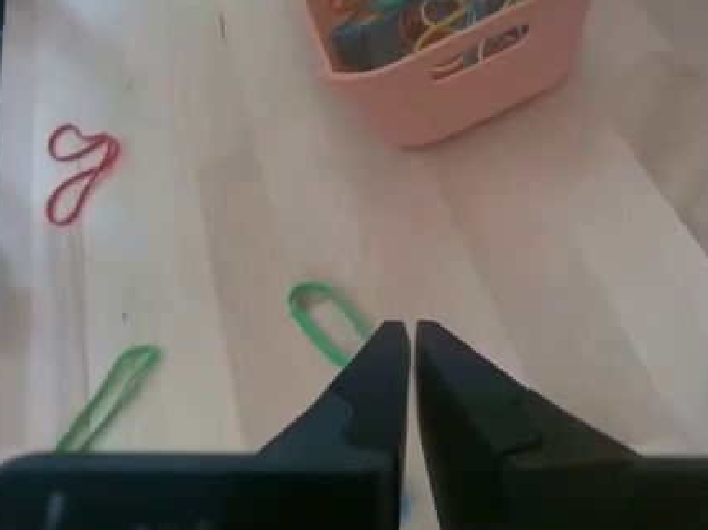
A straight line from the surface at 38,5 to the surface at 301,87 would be 0.36 meters long.
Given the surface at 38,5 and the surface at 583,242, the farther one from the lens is the surface at 38,5.
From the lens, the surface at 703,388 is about 0.21 meters away.
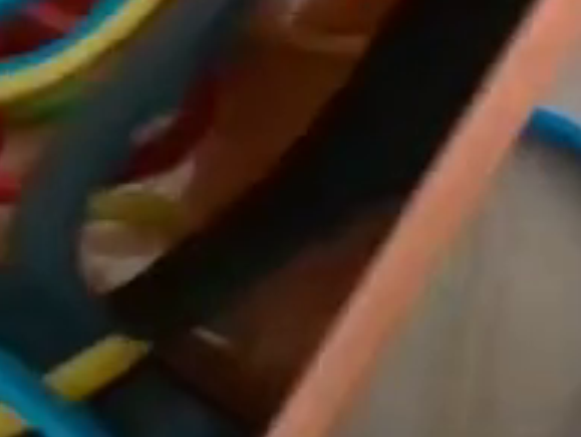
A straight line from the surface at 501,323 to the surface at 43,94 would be 0.05 meters long.
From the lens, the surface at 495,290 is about 0.11 meters away.
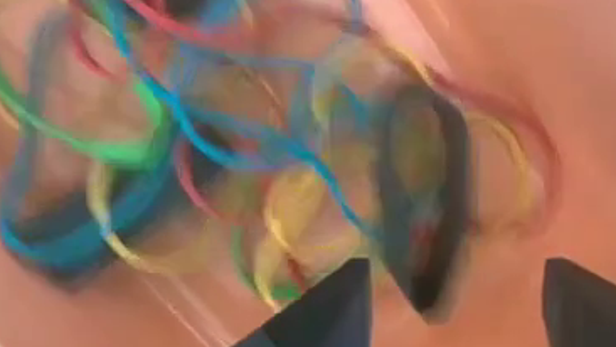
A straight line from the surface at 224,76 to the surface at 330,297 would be 0.08 meters long.
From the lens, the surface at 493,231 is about 0.16 meters away.
